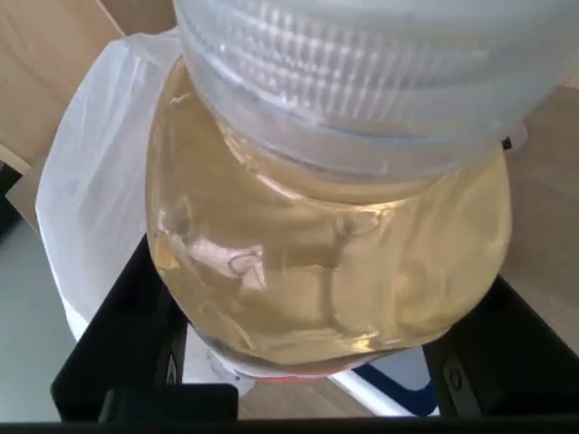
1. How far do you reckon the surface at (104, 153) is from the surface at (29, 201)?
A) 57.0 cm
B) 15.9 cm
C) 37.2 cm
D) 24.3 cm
C
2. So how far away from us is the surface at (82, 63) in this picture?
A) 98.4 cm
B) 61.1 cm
B
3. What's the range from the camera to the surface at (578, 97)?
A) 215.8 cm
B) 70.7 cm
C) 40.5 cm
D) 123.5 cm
C
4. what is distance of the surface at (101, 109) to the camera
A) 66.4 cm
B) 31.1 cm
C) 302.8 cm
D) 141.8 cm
B
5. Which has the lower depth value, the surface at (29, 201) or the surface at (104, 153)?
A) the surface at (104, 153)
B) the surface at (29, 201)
A
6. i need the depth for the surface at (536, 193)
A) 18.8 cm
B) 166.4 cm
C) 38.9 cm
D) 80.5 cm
C
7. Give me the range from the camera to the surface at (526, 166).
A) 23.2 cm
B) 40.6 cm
B
